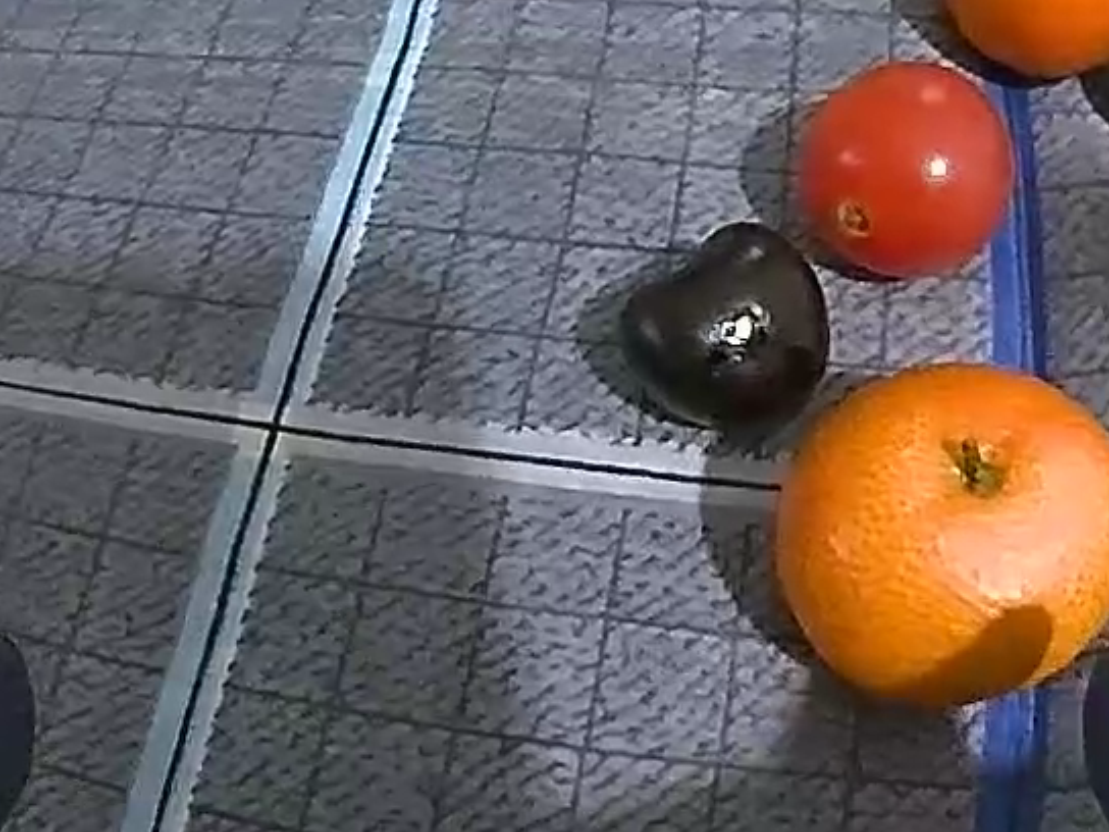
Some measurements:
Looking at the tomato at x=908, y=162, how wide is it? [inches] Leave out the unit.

1.2

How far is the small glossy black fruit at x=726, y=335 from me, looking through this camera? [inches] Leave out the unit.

6.2

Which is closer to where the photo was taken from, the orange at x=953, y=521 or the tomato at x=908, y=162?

orange

